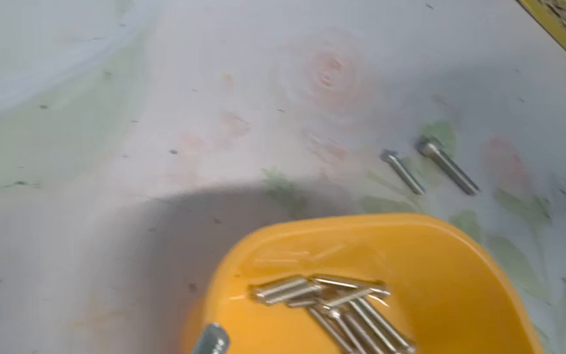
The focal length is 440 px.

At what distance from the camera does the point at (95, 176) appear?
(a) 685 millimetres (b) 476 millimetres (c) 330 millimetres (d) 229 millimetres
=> d
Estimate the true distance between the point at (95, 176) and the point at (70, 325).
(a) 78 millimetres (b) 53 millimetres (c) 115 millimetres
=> a
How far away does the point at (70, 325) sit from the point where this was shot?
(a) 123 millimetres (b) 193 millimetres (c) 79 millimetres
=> b
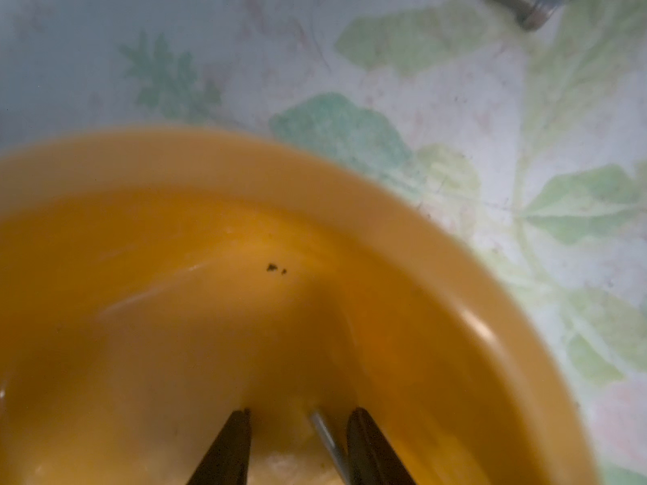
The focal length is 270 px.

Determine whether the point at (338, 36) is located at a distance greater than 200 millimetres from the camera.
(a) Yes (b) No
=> b
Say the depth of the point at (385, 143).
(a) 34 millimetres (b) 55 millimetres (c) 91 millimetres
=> c
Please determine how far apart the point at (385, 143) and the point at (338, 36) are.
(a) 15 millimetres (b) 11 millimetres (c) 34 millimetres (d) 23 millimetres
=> c
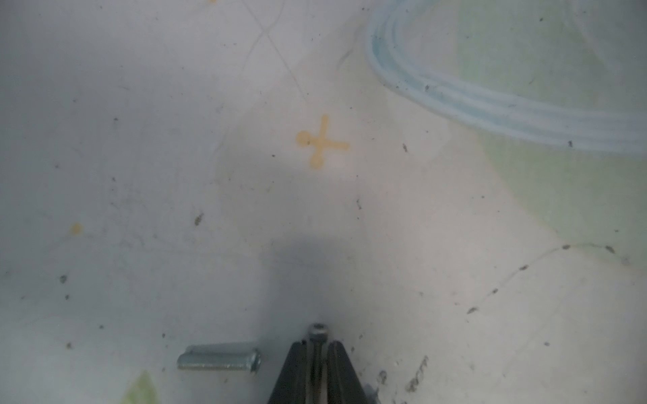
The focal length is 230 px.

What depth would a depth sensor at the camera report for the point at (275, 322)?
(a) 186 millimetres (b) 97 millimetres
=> b
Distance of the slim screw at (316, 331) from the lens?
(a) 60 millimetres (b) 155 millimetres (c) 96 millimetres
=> c
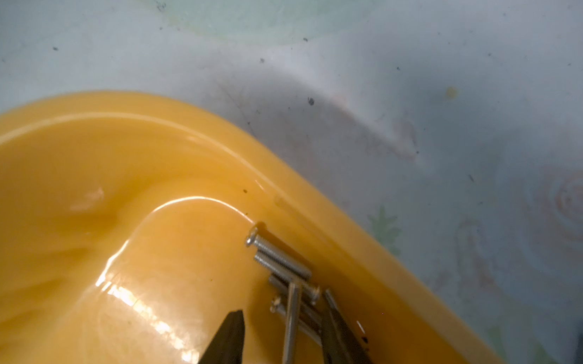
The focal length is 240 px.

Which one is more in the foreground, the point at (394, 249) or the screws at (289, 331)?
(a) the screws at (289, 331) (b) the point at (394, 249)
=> a
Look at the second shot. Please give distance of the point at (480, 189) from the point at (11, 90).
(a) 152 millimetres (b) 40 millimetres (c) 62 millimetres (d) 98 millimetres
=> a
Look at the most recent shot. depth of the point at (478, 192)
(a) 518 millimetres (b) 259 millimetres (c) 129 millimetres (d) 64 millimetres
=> c
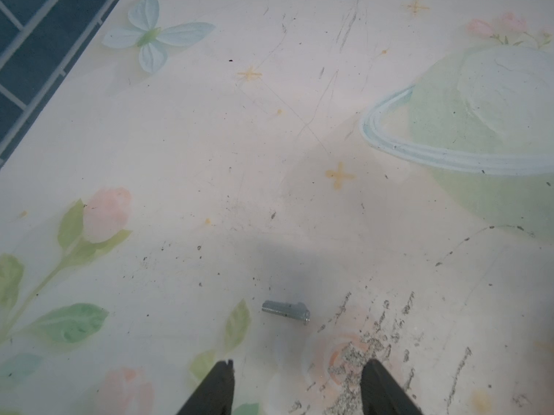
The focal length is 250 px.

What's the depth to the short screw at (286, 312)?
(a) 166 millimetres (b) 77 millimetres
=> a
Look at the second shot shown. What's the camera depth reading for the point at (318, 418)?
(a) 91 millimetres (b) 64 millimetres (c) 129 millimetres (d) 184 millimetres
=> a
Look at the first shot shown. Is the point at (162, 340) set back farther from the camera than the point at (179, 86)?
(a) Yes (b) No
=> b
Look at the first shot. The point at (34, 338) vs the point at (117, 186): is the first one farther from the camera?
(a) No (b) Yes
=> a
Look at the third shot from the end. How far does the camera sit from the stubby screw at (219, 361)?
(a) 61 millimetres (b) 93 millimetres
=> b
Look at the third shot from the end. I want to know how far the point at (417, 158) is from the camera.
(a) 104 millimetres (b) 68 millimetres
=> a
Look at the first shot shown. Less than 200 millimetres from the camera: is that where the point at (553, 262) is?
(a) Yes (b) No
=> b
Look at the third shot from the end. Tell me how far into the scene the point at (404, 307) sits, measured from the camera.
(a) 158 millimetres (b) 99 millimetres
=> b
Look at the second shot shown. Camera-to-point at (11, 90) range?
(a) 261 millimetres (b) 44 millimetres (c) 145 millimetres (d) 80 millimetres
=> d
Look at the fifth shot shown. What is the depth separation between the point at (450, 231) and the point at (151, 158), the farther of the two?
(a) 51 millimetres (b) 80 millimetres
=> a
